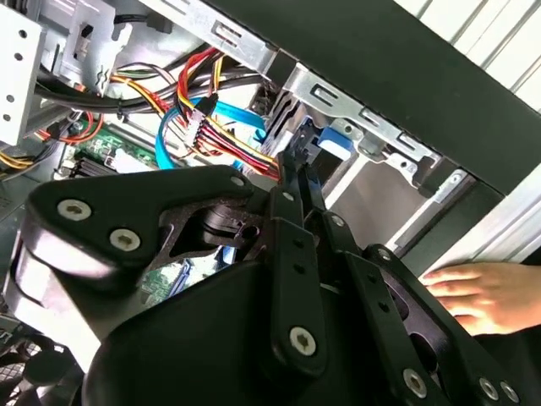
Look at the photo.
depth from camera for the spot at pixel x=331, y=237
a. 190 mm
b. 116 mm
b
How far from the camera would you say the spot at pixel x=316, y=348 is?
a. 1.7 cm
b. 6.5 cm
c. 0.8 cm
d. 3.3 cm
b
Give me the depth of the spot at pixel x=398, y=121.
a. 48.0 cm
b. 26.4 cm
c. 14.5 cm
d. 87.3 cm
c
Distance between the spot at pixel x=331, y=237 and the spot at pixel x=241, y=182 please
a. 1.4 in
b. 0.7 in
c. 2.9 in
a
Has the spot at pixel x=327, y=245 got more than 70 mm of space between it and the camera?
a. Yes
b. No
a
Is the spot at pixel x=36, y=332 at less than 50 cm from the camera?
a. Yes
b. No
a
